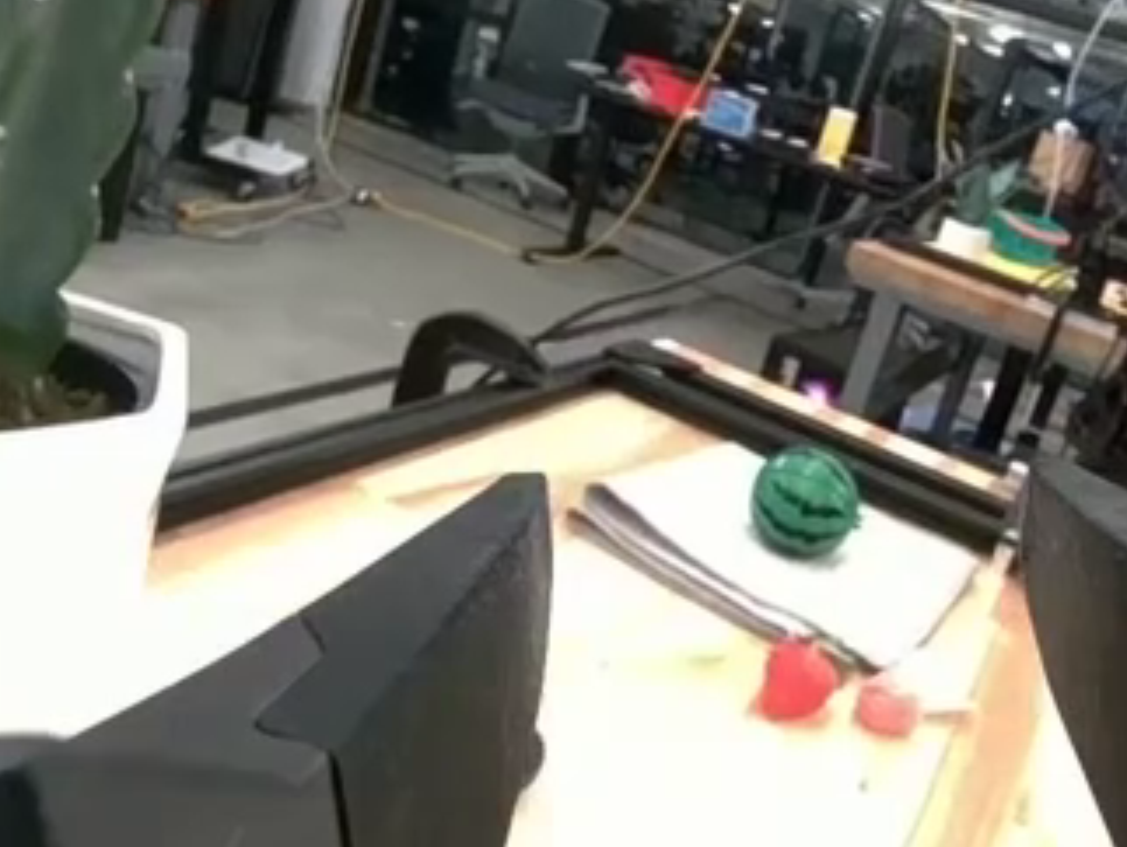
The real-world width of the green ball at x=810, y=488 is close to 6.4 centimetres.
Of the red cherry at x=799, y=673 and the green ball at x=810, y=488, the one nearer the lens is the red cherry.
